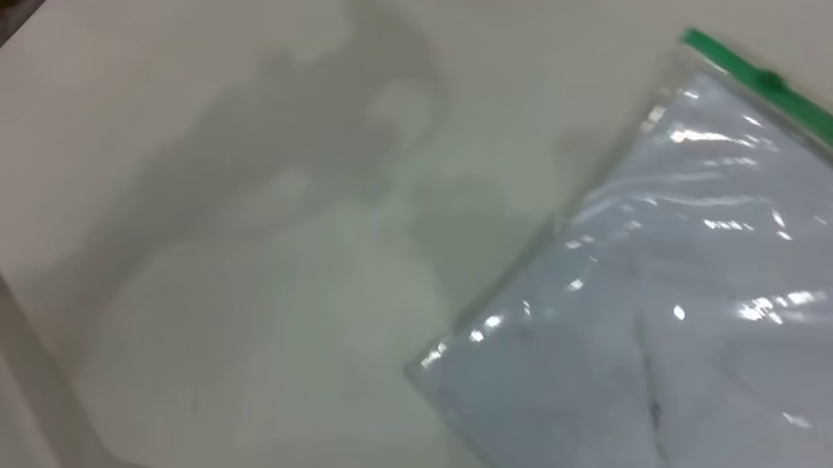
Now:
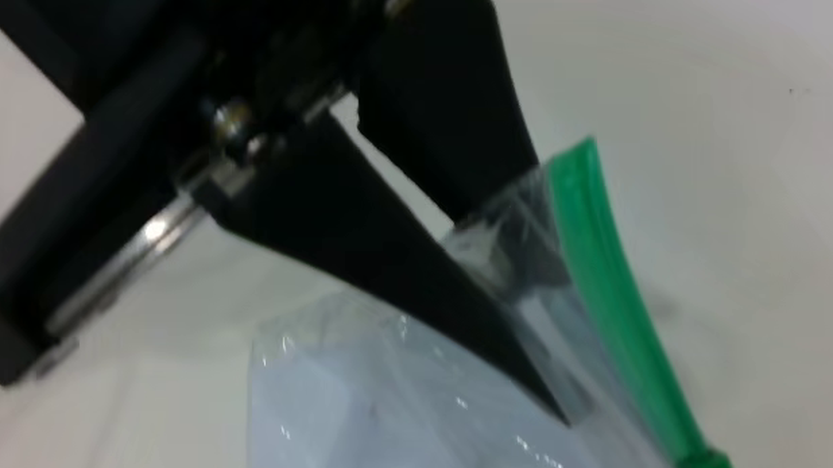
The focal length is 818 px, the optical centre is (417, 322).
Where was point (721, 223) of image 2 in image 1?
out of view
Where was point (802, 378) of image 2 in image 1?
out of view
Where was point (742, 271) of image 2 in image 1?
out of view
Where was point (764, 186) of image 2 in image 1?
out of view
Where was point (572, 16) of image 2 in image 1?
out of view
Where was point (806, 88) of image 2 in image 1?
out of view
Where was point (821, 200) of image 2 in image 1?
out of view
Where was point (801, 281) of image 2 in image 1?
out of view
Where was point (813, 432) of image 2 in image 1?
out of view
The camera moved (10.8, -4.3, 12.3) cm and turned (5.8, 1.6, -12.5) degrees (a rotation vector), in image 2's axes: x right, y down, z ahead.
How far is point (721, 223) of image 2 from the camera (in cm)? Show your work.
In image 1: out of view, so can't triangulate
Depth by eye ≈ 28.5 cm
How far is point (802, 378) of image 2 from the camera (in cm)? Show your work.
In image 1: out of view, so can't triangulate
Depth by eye ≈ 25.2 cm
